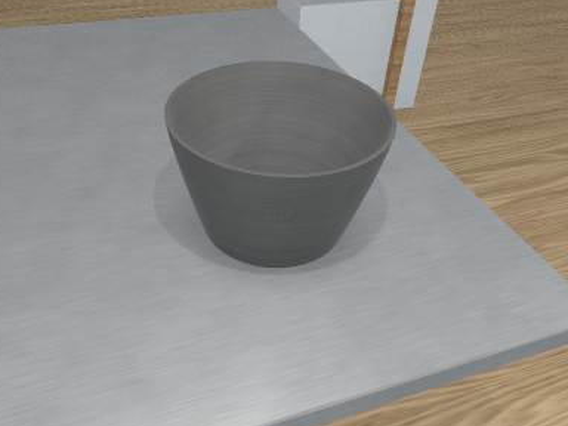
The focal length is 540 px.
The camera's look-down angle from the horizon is 40 deg.
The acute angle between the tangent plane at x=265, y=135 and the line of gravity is 15 deg.
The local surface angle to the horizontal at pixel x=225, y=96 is 78 deg.
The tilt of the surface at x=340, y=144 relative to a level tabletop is 76 deg.
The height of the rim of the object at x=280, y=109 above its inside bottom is 14.2 cm.
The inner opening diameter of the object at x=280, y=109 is 22.6 cm.
